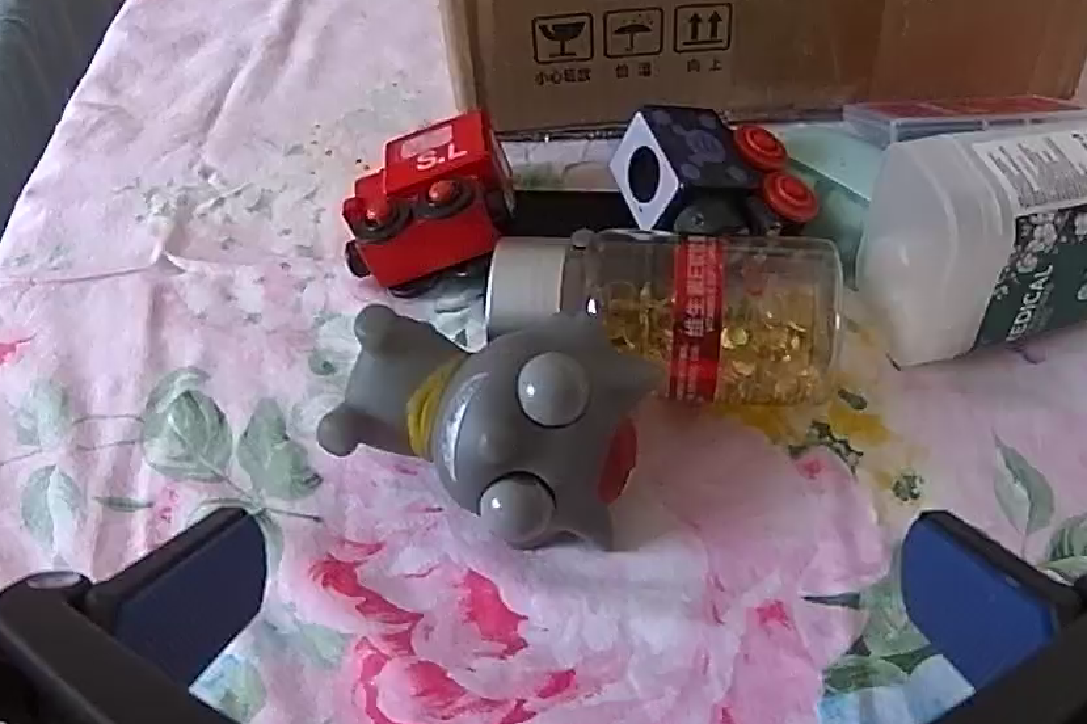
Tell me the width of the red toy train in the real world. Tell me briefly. The red toy train measures 5.2 cm across.
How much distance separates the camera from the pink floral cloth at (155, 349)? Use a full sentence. Seen from the camera, the pink floral cloth at (155, 349) lies at a depth of 29.2 cm.
